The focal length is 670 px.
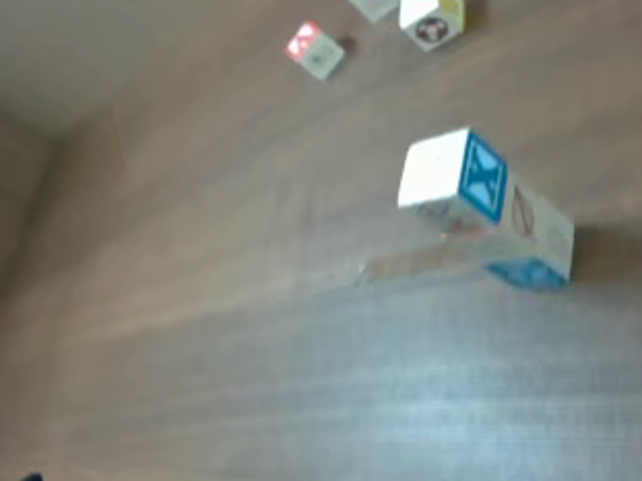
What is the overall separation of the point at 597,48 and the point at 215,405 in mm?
325

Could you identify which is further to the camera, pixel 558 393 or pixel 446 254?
pixel 446 254

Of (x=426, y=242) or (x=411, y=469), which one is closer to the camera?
(x=411, y=469)

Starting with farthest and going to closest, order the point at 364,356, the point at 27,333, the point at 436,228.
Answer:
the point at 27,333, the point at 364,356, the point at 436,228

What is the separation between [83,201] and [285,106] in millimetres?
386

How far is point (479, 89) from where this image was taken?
15.49 inches

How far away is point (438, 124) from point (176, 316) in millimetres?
271

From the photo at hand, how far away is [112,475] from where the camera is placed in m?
0.523

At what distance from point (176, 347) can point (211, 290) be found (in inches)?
2.12

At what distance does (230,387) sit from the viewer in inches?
17.95

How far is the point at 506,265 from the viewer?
0.938 ft

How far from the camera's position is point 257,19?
0.676 metres

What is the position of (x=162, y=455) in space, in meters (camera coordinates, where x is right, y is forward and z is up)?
(-0.114, 0.484, -0.155)

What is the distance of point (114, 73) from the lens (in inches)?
34.72

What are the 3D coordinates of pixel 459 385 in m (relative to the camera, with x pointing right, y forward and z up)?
(0.067, 0.318, -0.070)

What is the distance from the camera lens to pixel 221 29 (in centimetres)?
73.6

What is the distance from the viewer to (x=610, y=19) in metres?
0.343

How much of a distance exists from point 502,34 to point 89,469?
1.508ft

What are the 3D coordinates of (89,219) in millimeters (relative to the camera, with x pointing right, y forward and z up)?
(-265, 797, 23)

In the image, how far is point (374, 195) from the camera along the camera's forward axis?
426 millimetres

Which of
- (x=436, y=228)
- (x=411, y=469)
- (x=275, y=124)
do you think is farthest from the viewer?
(x=275, y=124)

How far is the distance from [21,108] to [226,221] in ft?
1.872

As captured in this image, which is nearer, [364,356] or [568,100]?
[568,100]
